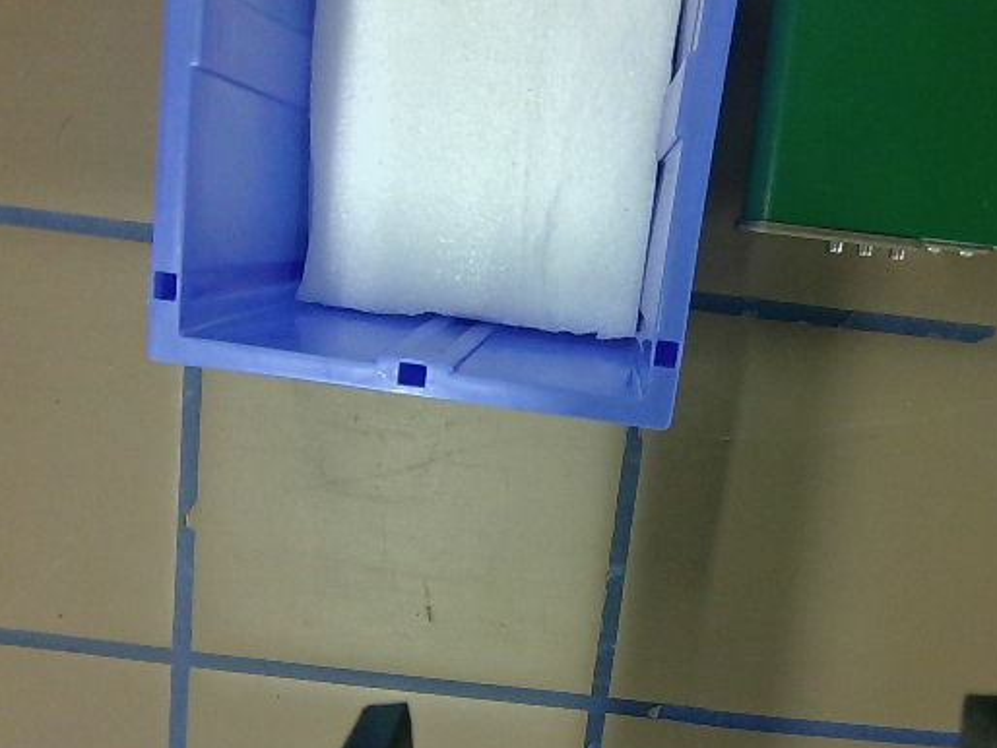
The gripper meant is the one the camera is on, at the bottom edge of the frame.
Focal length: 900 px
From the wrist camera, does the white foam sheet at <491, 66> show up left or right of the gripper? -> Left.
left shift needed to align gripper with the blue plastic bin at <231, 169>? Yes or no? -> Yes.
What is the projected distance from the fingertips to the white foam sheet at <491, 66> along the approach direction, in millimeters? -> 280mm.
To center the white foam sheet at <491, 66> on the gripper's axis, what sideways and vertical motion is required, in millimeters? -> Left: 68mm, then up: 186mm.
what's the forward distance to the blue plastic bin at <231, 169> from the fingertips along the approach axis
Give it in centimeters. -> 21cm.
